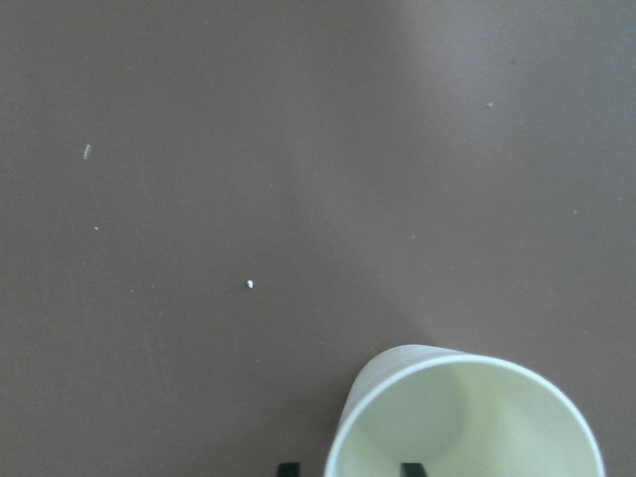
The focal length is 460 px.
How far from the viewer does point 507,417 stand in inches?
8.18

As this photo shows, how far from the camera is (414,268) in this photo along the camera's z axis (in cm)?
21.6

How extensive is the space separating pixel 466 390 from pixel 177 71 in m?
0.204

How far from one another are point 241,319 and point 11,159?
137mm

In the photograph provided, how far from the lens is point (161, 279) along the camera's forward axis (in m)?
0.218

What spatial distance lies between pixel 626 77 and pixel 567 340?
13.0cm

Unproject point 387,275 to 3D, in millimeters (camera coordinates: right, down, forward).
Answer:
(32, 16, 216)

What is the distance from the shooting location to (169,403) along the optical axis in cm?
21.4

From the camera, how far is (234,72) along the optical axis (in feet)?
0.741

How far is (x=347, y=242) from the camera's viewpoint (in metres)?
0.218

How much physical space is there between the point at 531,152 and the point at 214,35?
0.164 m

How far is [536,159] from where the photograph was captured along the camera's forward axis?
0.220m

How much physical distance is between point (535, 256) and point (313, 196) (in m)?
0.108

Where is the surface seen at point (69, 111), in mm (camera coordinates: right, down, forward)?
(-122, -63, 226)

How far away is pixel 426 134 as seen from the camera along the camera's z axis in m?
0.221

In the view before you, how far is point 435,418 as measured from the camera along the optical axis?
0.685 feet

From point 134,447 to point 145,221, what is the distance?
0.105 metres

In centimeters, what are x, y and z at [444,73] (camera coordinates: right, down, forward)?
(6.1, -8.1, 22.4)
